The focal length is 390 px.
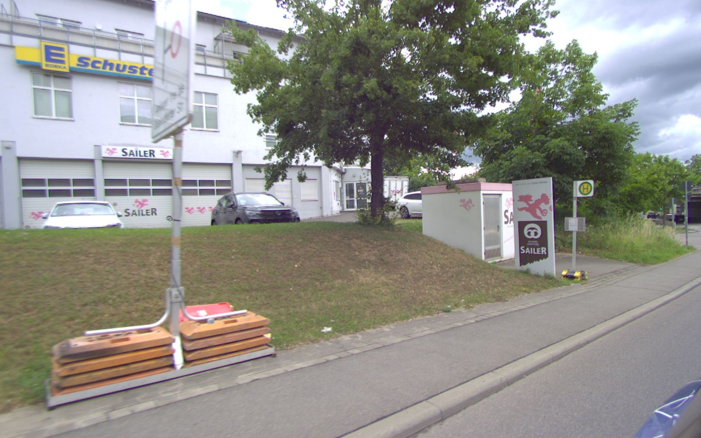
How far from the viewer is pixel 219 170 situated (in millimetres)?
23191

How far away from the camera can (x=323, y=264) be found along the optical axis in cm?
721

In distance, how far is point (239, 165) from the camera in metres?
23.5

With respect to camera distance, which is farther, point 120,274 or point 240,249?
point 240,249

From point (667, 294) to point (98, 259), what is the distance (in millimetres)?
10334

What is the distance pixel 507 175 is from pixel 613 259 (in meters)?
5.12

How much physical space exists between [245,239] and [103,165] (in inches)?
668

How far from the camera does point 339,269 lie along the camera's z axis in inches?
283

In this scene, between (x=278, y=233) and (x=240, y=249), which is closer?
(x=240, y=249)

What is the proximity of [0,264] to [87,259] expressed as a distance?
893 mm

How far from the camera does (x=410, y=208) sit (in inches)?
818

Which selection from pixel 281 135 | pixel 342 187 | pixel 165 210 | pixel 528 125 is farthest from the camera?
pixel 342 187

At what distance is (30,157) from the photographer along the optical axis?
60.5 ft

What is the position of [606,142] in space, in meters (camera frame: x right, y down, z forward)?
(10.39, -2.98, 15.75)

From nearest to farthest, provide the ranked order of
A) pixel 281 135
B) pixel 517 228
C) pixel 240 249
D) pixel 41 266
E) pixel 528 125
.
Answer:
pixel 41 266 → pixel 240 249 → pixel 517 228 → pixel 281 135 → pixel 528 125

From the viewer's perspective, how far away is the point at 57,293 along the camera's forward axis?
182 inches

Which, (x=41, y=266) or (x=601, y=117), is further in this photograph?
(x=601, y=117)

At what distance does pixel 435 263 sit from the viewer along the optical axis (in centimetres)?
853

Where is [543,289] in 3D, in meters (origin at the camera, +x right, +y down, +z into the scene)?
(4.16, 1.46, 8.40)

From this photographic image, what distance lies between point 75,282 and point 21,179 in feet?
60.3

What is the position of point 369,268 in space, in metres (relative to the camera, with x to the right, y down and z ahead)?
(0.37, 0.93, 7.61)

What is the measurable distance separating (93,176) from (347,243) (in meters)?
17.6

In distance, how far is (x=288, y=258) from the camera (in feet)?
23.1
